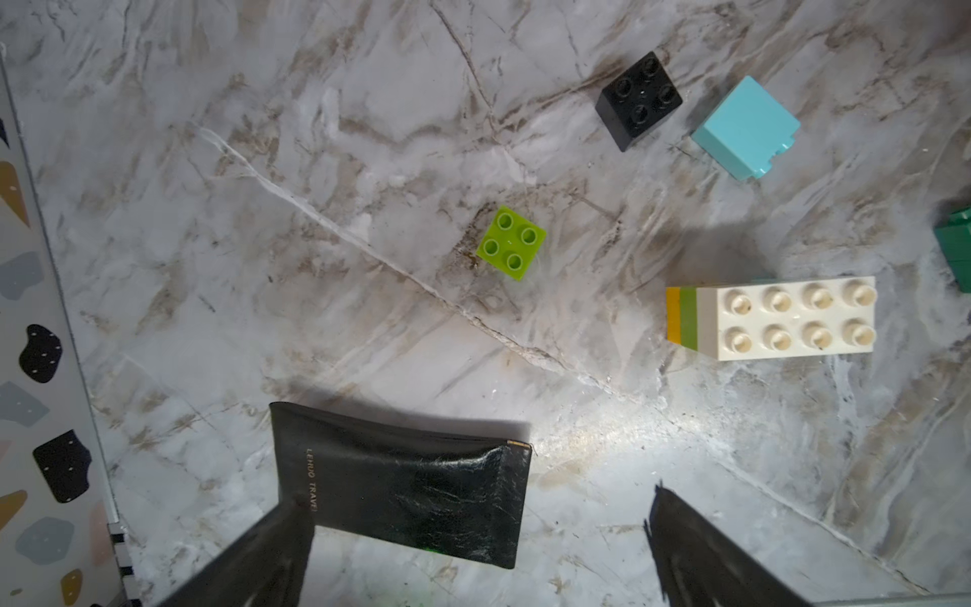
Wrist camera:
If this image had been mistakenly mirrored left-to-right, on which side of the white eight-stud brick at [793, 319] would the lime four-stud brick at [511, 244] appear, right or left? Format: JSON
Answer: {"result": "right"}
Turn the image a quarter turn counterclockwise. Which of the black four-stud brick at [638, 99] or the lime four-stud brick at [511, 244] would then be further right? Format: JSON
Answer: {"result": "the lime four-stud brick"}
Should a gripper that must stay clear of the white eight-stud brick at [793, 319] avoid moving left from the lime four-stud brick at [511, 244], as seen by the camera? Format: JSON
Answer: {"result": "no"}
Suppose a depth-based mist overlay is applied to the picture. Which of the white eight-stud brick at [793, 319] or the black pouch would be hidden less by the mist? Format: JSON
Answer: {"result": "the white eight-stud brick"}
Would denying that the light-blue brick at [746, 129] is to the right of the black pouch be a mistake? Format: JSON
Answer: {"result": "yes"}
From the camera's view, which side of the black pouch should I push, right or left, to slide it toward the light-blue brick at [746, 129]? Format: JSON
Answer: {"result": "left"}
